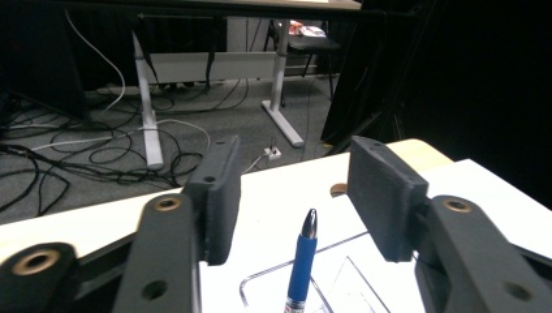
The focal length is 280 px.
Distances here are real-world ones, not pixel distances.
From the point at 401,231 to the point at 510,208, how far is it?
429mm

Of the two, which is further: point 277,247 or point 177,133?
point 177,133

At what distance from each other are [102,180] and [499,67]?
1561 millimetres

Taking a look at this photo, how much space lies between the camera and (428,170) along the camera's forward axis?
1.432 feet

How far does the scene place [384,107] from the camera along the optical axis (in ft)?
4.277

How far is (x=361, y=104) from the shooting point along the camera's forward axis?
1.295 metres

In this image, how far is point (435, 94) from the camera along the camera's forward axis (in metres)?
1.127

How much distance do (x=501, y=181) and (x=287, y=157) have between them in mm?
1083

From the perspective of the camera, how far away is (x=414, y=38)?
1.095 m

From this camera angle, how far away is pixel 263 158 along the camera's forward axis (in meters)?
1.462

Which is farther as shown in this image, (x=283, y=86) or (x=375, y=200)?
(x=283, y=86)

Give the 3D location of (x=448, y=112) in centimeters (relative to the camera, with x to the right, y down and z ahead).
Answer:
(66.7, -16.9, 108.7)

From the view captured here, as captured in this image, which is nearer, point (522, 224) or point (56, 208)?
point (522, 224)

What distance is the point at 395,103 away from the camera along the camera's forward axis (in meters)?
1.262

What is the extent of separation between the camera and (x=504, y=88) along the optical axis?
2.925 feet

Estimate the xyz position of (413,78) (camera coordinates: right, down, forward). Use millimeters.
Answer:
(588, -333, 1205)

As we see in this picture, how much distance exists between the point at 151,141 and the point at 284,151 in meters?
0.683
